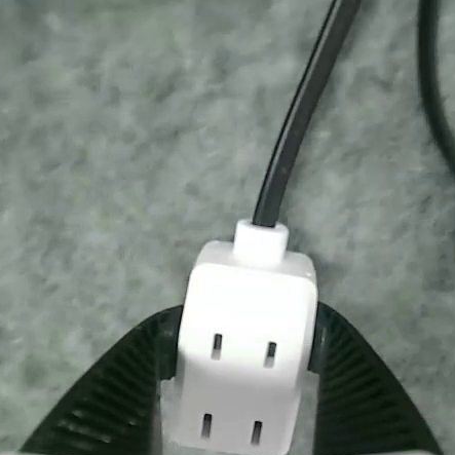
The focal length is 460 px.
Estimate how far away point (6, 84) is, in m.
0.105
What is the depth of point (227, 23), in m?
0.099
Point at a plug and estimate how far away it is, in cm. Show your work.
Location: (247, 327)
Edge pixels: (180, 329), (311, 345)
Size in the image = sqrt((311 - 180)^2 + (345 - 329)^2) = 132 px
Real size: about 3.1 cm
Depth = focal length * real size / size in the image = 460 * 3.1 / 132 = 10.8 cm
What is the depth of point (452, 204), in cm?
11.6
